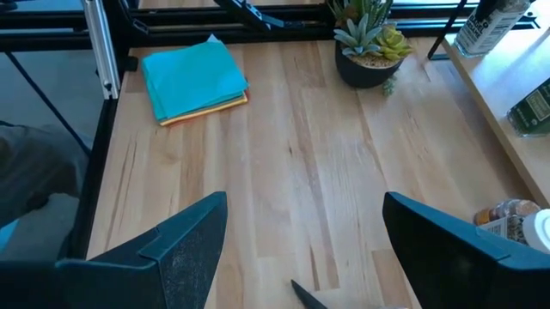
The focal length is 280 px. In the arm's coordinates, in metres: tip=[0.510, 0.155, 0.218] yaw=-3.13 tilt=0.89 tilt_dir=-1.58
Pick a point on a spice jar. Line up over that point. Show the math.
Spice jar: at (512, 207)
Going straight down, the gripper lands at: (282, 275)
Offset right in the image ≈ 0.245 m
Offset up in the image ≈ 0.063 m
Image right, in the arm's axes = (cos(yaw), sin(yaw)) = (cos(-3.13), sin(-3.13)) = (-1.000, -0.012)
Image up, in the arm's axes = (-sin(yaw), cos(yaw)) = (0.012, -1.000)
Move = offset right · image right + offset up · image up = 0.245 · (-1.000, -0.012) + 0.063 · (0.012, -1.000) = (-0.244, -0.066) m
Goal = tip + move = (0.510, 0.155) + (-0.244, -0.066) = (0.266, 0.089) m
Length of the move = √((-0.244)² + (-0.066)²) = 0.253 m
Lined up to begin with (within 0.02 m)? 0.253 ≥ 0.02, so no
